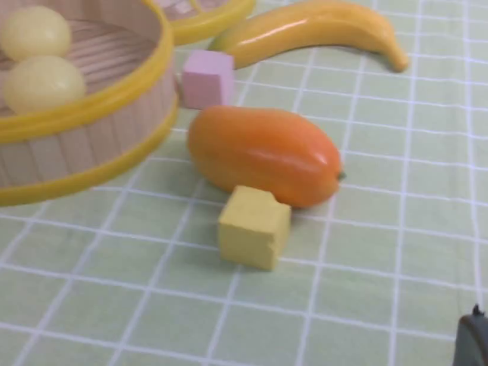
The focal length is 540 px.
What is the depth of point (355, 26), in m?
0.500
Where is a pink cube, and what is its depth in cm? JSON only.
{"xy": [208, 67], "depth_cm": 43.2}
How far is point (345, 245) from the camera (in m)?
0.347
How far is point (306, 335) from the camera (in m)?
0.298
